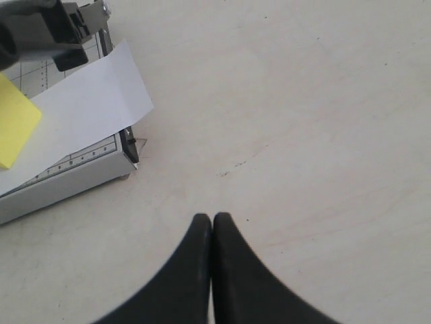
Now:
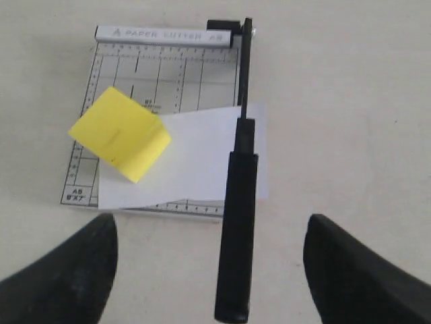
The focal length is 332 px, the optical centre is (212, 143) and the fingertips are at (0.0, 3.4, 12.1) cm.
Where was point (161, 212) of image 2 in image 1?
[42, 181]
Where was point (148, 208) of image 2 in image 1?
[27, 184]
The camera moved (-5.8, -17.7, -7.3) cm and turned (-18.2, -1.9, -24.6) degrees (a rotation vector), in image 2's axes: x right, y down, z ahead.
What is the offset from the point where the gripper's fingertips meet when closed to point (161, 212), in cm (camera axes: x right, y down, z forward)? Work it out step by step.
Same point in image 1: (42, 181)
Lens distortion: small
With the camera's turn undone = (42, 181) rotated by (18.2, 1.9, 24.6) degrees = (70, 3)
Disparity in y = 3 - 212 = -209 px
Pixels from centre = 3 - 143 = -140 px
Depth = (focal length · move down - pixels from centre · move ahead) / disparity = (332 · (-17.7) - (-140) · (-7.3)) / (-209) = (-5876.4 - 1022) / (-209) = -6898.4 / (-209) = 33.0 cm
Right of the camera = (x - centre x) · depth / focal length = (161 - 212) · 33.0 / 332 = -5.1 cm
Down from the camera = (y - centre y) · depth / focal length = (212 - 143) · 33.0 / 332 = 6.9 cm
From the fingertips = (right, down, depth) - fingertips = (-5.1, 6.9, 33.0) - (0.0, 3.4, 12.1) = (-5.1, 3.5, 20.9) cm
Would closing now pinch that exact spot? no
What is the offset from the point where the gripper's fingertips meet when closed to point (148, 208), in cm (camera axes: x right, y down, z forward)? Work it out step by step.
Same point in image 1: (27, 184)
Lens distortion: small
With the camera's turn undone = (27, 184) rotated by (18.2, 1.9, 24.6) degrees = (55, -1)
Disparity in y = -1 - 208 = -209 px
Pixels from centre = -1 - 143 = -144 px
Depth = (focal length · move down - pixels from centre · move ahead) / disparity = (332 · (-17.7) - (-144) · (-7.3)) / (-209) = (-5876.4 - 1051.2) / (-209) = -6927.6 / (-209) = 33.1 cm
Right of the camera = (x - centre x) · depth / focal length = (148 - 212) · 33.1 / 332 = -6.4 cm
Down from the camera = (y - centre y) · depth / focal length = (208 - 143) · 33.1 / 332 = 6.5 cm
From the fingertips = (right, down, depth) - fingertips = (-6.4, 6.5, 33.1) - (0.0, 3.4, 12.1) = (-6.4, 3.1, 21.0) cm
Would closing now pinch that exact spot? no
